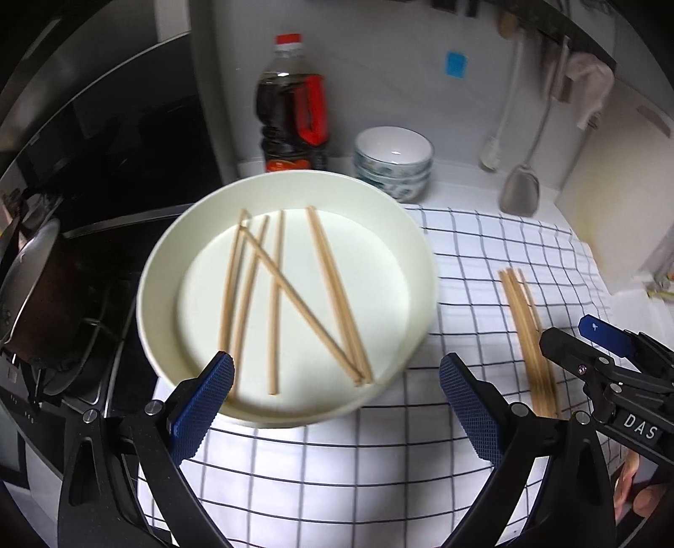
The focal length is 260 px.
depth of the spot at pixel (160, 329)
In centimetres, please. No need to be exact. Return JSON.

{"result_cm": 21}

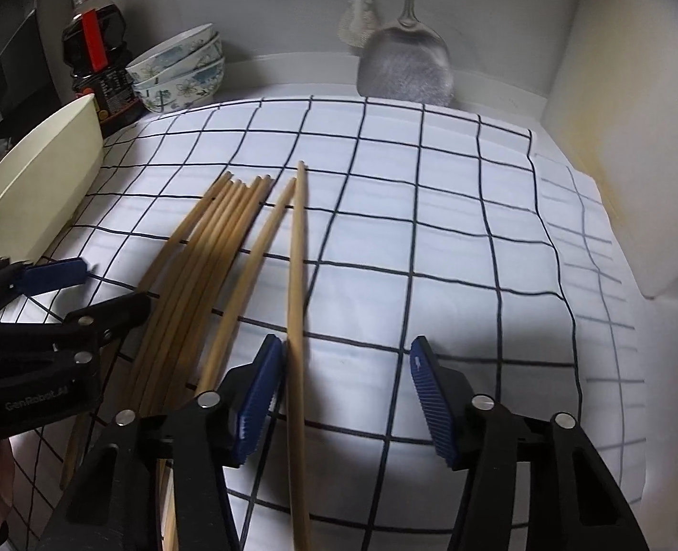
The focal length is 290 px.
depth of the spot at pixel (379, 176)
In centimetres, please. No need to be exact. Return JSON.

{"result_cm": 19}

